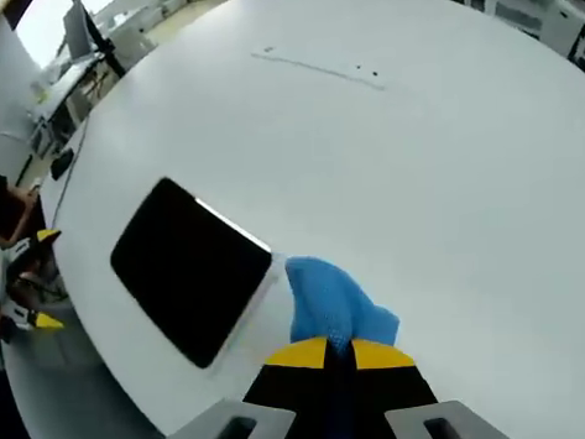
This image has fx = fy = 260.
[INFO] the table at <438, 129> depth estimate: 30.1 centimetres.
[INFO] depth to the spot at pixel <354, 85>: 36.1 centimetres.
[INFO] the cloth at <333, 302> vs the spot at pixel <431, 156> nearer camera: The cloth at <333, 302>.
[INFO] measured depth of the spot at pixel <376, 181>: 28.9 centimetres.
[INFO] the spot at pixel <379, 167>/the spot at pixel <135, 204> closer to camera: The spot at pixel <379, 167>.
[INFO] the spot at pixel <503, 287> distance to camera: 20.8 centimetres.
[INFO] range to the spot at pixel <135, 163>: 39.7 centimetres.
